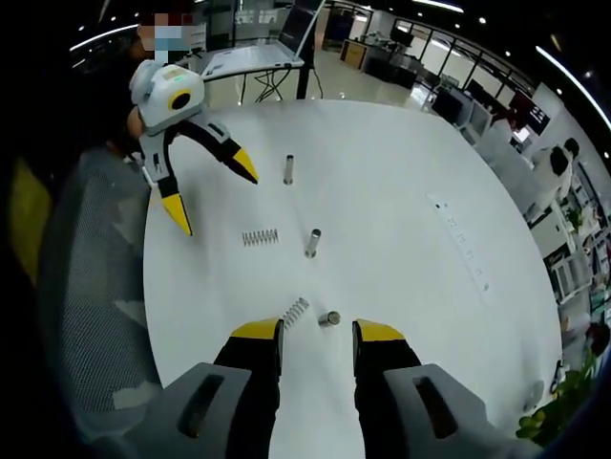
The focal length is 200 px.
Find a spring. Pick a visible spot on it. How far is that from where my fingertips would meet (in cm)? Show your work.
Where the fingertips would meet: pixel (320, 326), depth: about 12.5 cm
Spring: pixel (268, 236), depth: about 29.3 cm
Ahead = object depth - fingertip depth = 29.3 - 12.5 = 16.8 cm
Right of the fingertips: about -7.1 cm
Down from the fingertips: about -5.7 cm
Distance = sqrt(ahead^2 + right^2 + down^2) = sqrt(16.8^2 + (-7.1)^2 + (-5.7)^2) = 19.1 cm
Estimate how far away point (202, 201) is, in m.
0.306
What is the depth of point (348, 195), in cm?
36.0
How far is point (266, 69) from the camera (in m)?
0.365
